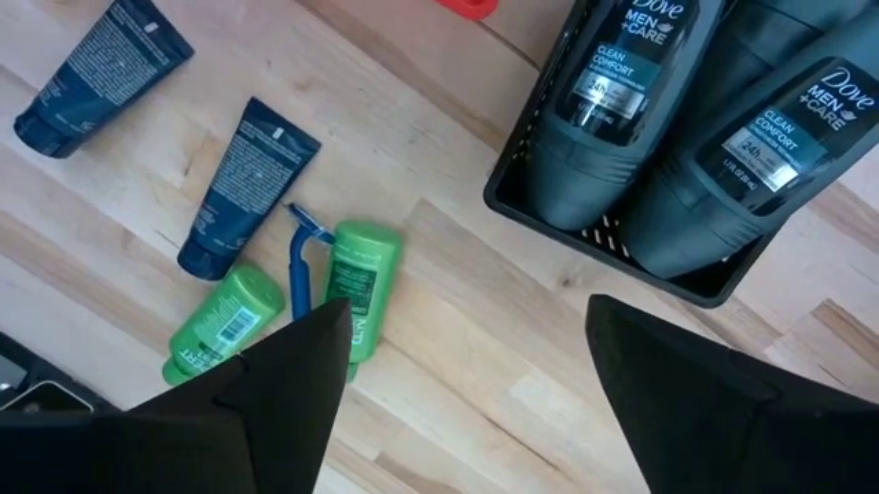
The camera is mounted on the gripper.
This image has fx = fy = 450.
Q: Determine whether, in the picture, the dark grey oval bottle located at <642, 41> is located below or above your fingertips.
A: The dark grey oval bottle located at <642, 41> appears above the fingertips in the picture.
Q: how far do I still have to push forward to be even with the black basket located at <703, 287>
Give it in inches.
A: Something like 3.0 in.
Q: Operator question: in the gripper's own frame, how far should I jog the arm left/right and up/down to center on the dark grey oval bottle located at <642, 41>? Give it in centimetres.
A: Go 5.8 cm to the right and 6.7 cm up.
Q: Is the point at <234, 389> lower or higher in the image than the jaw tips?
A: In the image, the point at <234, 389> appears lower than the jaw tips.
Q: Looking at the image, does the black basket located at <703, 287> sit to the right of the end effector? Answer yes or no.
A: yes
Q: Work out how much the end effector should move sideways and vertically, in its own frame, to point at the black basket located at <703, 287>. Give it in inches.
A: To line the gripper up with the black basket located at <703, 287> in its own frame, it should move 4.0 in to the right and 1.1 in down.
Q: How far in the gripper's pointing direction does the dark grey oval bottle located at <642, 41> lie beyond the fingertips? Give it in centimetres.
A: Approximately 6.7 cm.
